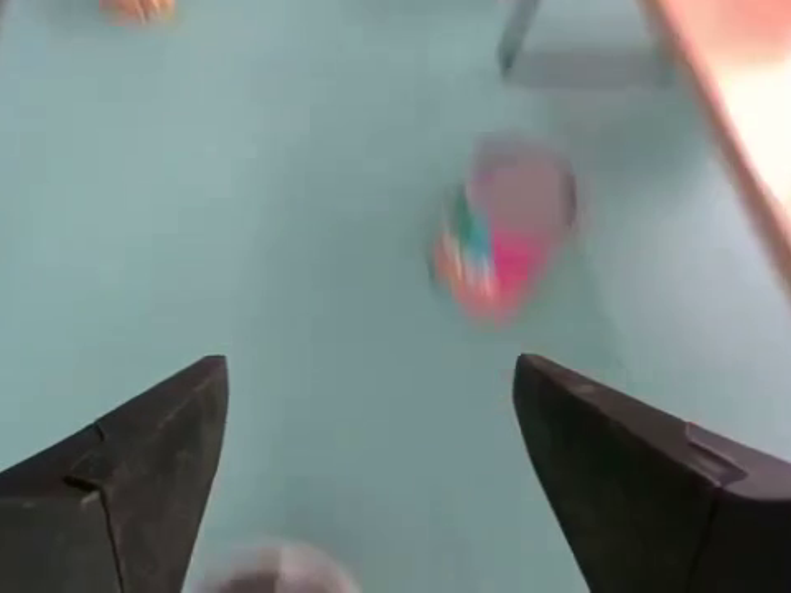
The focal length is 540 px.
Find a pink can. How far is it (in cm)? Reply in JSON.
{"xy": [510, 219], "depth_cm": 27.4}
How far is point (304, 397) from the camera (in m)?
0.304
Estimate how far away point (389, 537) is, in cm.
27.3
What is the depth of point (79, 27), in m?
0.433
